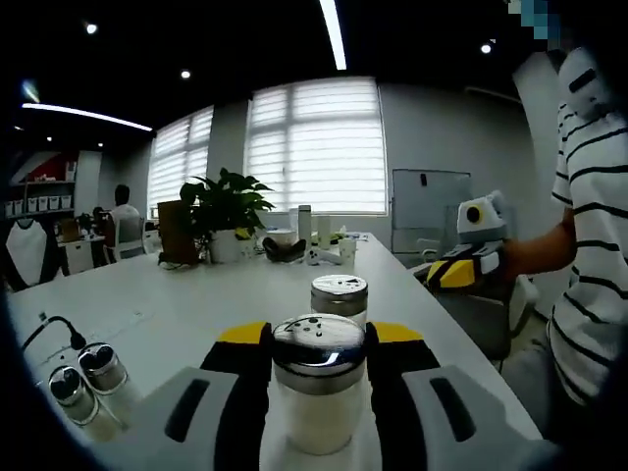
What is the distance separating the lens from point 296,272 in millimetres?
629

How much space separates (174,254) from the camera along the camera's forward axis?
0.65 m

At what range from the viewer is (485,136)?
1.70m

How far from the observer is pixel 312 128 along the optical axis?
219.9 centimetres

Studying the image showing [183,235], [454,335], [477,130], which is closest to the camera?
[454,335]

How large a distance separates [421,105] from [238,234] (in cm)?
239.4

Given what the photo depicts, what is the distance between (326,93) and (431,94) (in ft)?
4.28

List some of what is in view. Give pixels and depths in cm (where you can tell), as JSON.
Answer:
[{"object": "seasoning bottle", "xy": [317, 388], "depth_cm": 8.9}, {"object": "striped shirt", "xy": [594, 245]}, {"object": "black cable", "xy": [77, 340]}, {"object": "white table", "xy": [197, 314], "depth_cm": 32.2}, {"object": "potted plant", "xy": [222, 211], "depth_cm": 70.1}]

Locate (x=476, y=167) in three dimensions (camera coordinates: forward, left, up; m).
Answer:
(1.790, -1.795, 0.754)

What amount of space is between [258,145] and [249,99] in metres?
0.75

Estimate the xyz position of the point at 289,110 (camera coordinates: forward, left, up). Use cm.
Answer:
(222.2, 38.6, 152.1)

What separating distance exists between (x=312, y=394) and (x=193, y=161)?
338.4 centimetres

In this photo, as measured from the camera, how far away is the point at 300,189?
7.548ft

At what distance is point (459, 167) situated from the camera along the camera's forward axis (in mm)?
1851

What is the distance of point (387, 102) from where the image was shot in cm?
195.9

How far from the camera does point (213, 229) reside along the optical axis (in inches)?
27.25

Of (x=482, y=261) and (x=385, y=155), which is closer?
(x=482, y=261)

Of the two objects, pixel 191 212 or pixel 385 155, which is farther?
pixel 385 155
